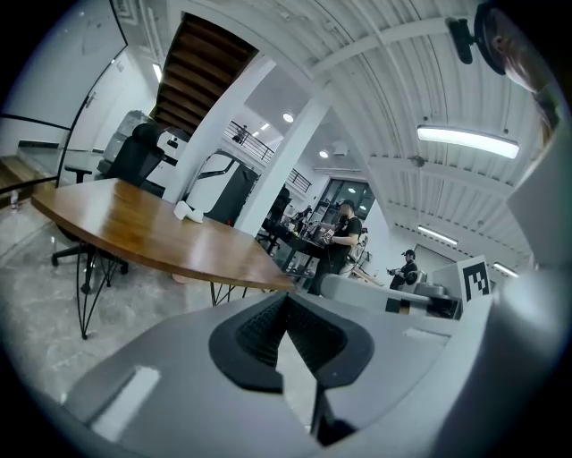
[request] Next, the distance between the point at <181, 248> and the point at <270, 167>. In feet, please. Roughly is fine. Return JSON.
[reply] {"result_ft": 4}
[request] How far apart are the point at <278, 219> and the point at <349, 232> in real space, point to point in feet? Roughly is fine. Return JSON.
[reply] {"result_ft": 4}
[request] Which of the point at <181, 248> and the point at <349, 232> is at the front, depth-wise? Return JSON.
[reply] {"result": "point at <181, 248>"}
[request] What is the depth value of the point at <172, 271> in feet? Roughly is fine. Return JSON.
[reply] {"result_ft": 1}
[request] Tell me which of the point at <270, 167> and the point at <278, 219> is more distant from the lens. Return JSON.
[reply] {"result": "point at <278, 219>"}
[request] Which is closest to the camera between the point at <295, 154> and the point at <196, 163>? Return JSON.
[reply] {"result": "point at <295, 154>"}
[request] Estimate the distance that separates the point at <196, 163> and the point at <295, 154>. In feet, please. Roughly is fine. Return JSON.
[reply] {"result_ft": 5}
